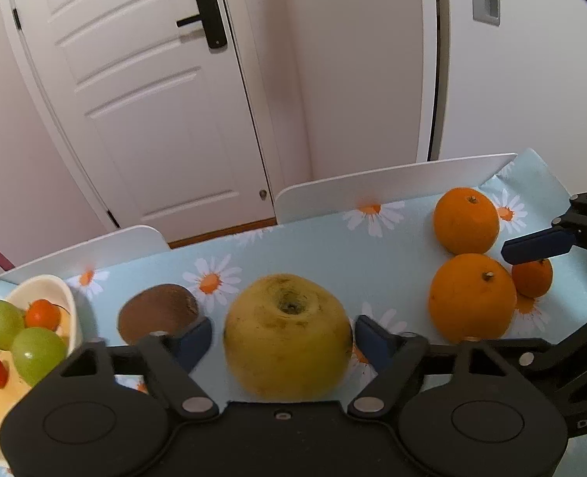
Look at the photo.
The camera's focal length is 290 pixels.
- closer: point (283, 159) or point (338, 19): Point (338, 19).
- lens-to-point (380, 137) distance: 42.0 centimetres.
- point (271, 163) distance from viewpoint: 119.6 centimetres.
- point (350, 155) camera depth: 61.3 centimetres.
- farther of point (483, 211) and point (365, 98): Point (365, 98).
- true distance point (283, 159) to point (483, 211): 107.5 centimetres.
